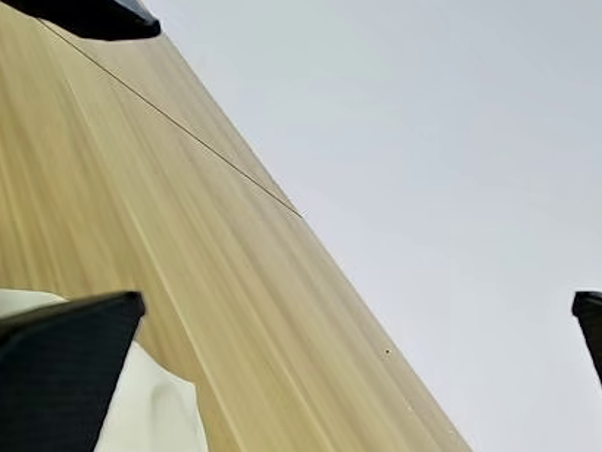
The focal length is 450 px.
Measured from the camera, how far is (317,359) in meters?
0.457

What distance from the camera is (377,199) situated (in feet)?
2.346

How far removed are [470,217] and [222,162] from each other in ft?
1.246

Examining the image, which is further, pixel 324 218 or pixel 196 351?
pixel 324 218

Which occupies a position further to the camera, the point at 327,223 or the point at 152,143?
the point at 327,223

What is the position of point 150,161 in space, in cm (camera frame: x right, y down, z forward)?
(-15.8, -6.8, 48.7)

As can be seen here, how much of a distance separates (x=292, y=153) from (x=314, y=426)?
50.5 centimetres

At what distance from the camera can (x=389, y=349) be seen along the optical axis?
2.103 ft

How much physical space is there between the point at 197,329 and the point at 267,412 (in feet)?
0.277

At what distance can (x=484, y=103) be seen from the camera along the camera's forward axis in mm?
691

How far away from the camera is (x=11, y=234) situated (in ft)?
0.912

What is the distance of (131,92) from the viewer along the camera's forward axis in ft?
1.908

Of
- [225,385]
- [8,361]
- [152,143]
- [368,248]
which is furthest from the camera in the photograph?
[368,248]

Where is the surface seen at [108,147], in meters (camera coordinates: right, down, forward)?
(-0.182, -0.073, 0.437)

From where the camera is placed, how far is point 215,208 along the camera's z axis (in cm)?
53.4

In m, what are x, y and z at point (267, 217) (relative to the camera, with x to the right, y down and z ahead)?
(-0.049, -0.012, 0.661)

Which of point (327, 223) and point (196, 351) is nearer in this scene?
point (196, 351)

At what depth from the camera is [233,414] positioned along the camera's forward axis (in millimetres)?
306

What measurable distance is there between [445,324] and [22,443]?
65.4 centimetres

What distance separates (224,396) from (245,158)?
0.525m

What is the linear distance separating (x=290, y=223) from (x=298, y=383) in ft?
1.176

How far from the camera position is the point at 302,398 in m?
0.387

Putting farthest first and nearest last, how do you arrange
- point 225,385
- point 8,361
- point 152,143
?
1. point 152,143
2. point 225,385
3. point 8,361
